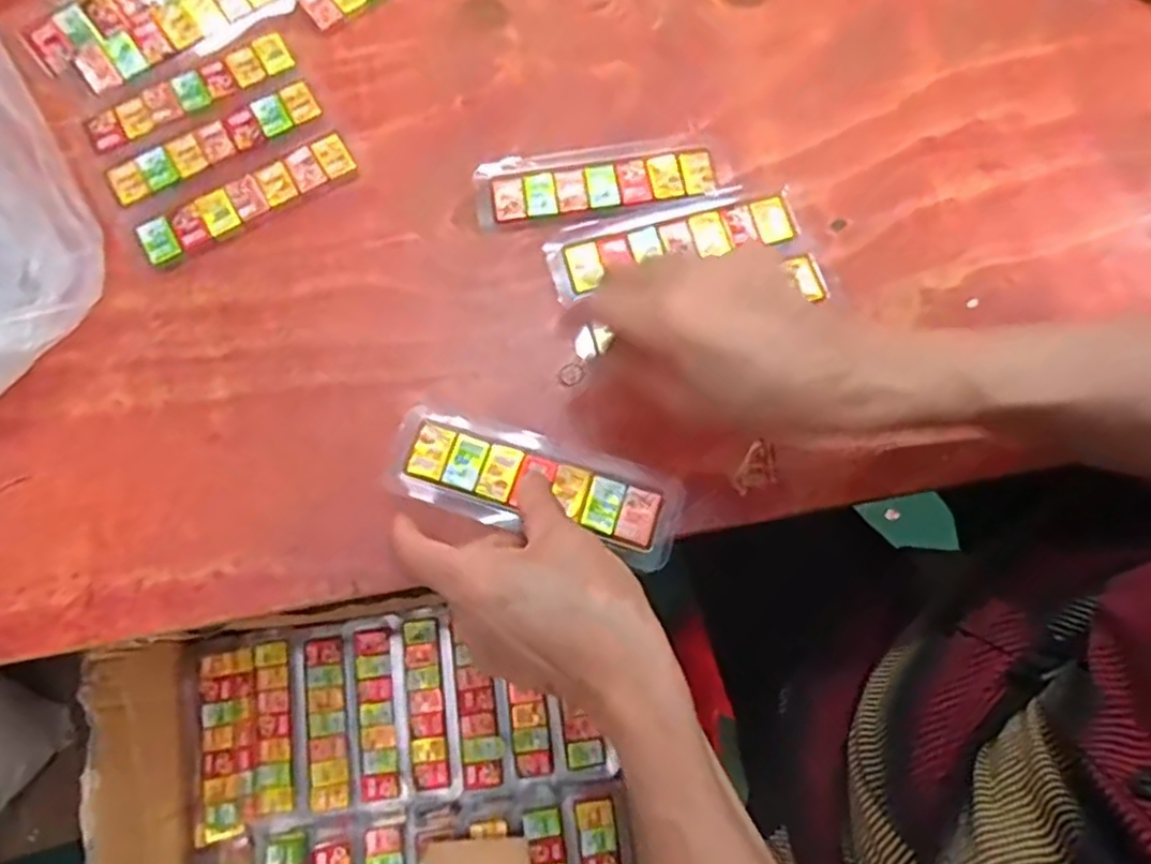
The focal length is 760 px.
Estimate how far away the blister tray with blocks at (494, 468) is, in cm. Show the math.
Edges: (397, 446), (677, 528)
Actual size ~ 14.0 cm
Apparent size = sqrt((677 - 397)**2 + (528 - 446)**2) = 292 px
Distance = focal length * actual size / apparent size = 760 * 14.0 / 292 = 36.4 cm
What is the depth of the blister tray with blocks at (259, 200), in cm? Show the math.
Edges: (142, 251), (350, 150)
Actual size ~ 12.6 cm
Apparent size = sqrt((350 - 142)**2 + (251 - 150)**2) = 231 px
Distance = focal length * actual size / apparent size = 760 * 12.6 / 231 = 41.5 cm
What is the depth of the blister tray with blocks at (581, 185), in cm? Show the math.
Edges: (477, 194), (716, 172)
Actual size ~ 13.1 cm
Apparent size = sqrt((716 - 477)**2 + (194 - 172)**2) = 240 px
Distance = focal length * actual size / apparent size = 760 * 13.1 / 240 = 41.5 cm
